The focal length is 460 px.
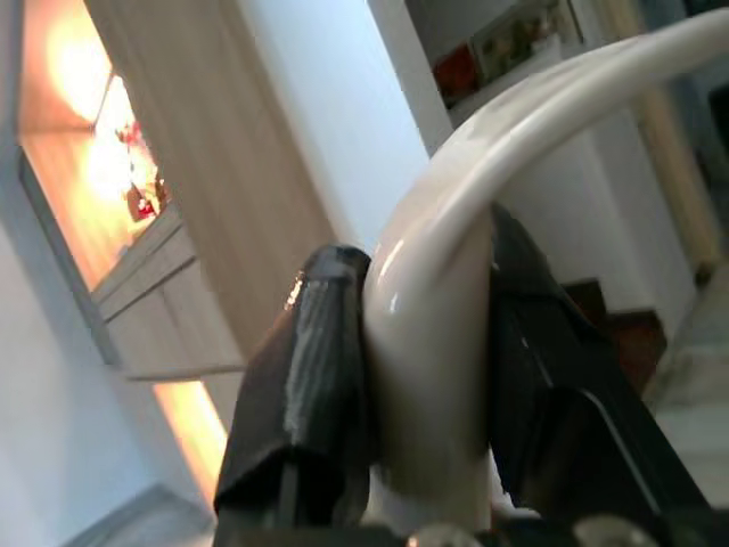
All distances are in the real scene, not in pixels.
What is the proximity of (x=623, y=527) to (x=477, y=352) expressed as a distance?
1.39 inches

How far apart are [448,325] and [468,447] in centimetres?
2.1

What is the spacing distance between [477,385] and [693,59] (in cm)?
7.0

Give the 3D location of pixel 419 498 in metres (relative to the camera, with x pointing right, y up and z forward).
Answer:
(0.009, -0.037, 0.074)

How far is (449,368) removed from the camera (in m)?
0.067

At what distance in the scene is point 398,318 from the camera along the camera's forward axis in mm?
65

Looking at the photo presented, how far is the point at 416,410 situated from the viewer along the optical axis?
0.069m

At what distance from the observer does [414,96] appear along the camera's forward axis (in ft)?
3.356

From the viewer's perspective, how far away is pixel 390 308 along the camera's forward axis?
0.213 ft

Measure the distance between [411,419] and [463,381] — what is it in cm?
1.0

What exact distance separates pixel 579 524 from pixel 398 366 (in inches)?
1.47

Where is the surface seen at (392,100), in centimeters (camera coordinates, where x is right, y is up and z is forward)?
(6.1, 37.1, 103.3)

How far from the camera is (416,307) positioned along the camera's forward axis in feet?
0.208

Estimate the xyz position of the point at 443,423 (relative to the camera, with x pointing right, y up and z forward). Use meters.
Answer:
(0.012, -0.024, 0.070)

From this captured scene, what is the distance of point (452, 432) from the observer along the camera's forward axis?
0.070 meters

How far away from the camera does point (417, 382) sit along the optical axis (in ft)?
0.221

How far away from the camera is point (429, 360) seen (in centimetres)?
6.6
